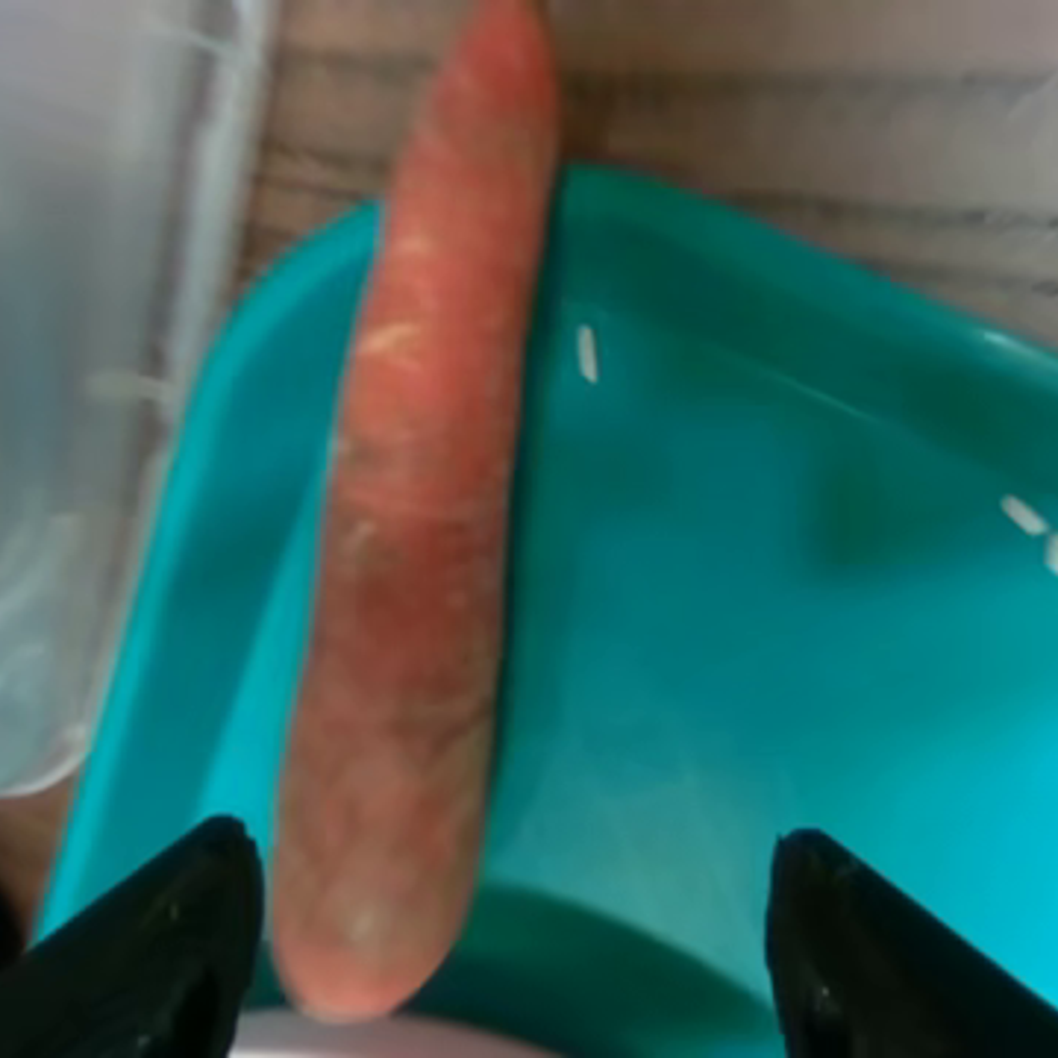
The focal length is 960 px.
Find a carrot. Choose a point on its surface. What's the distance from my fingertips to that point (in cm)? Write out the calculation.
Where the fingertips would meet: pixel (508, 871), depth ≈ 9.5 cm
Carrot: pixel (392, 715), depth ≈ 11.7 cm
Forward = object depth - fingertip depth = 11.7 - 9.5 = 2.2 cm
Right of the fingertips ≈ -1.4 cm
Down from the fingertips ≈ -1.1 cm
Total distance = √(forward² + right² + down²) = √(2.2² + (-1.4)² + (-1.1)²) = 2.8 cm
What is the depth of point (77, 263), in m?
0.140
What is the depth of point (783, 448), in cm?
12.4
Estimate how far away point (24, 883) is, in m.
0.179
